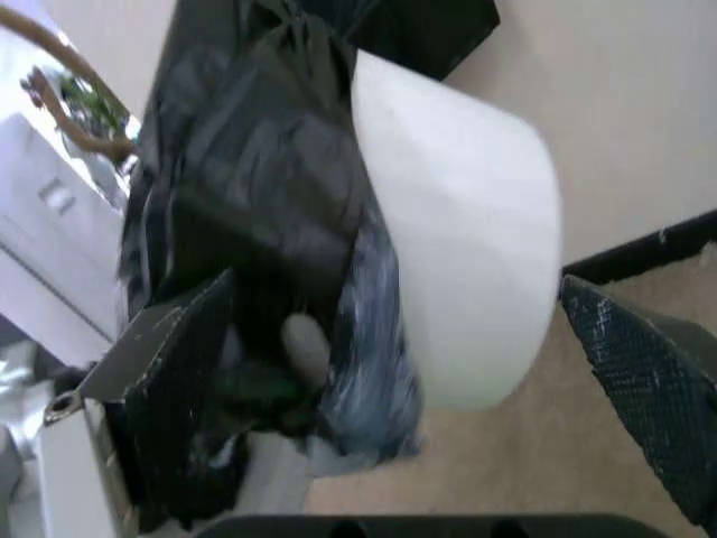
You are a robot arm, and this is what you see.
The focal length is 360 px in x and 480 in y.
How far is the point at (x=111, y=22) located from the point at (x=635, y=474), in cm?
approximately 102.3 cm
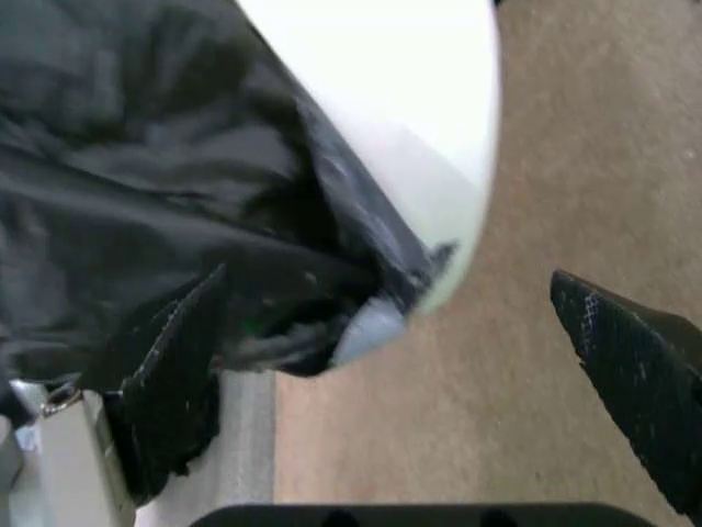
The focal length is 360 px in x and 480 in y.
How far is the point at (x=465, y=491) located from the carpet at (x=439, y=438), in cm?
approximately 6.0 cm
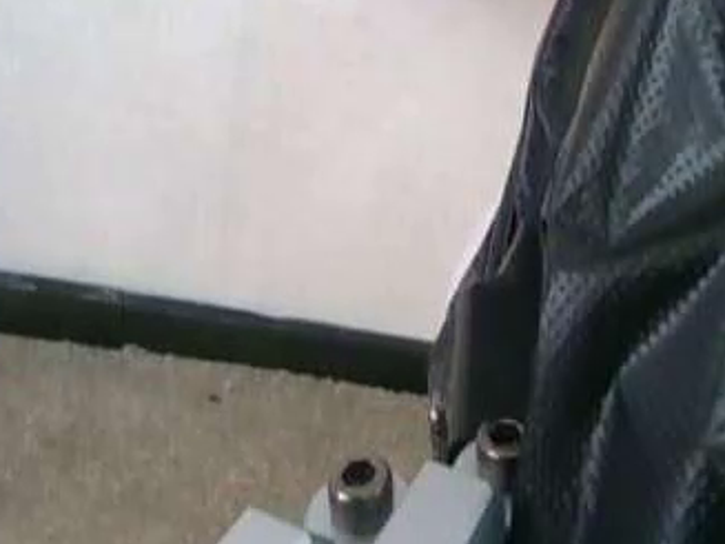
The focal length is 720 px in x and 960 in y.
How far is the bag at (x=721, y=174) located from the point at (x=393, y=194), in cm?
approximately 50.4 cm
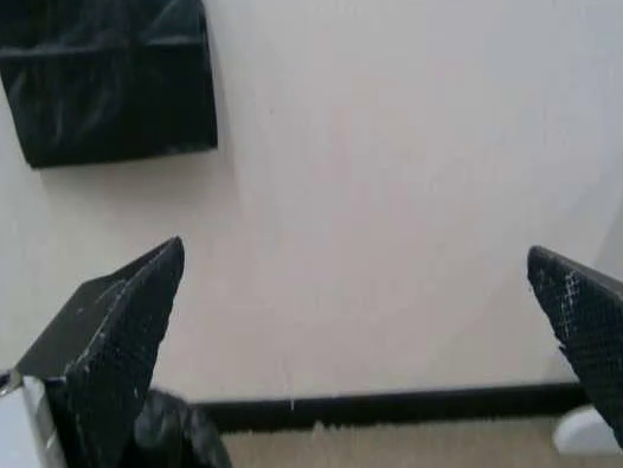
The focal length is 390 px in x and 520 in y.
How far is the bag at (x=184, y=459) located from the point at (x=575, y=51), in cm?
approximately 62.9 cm
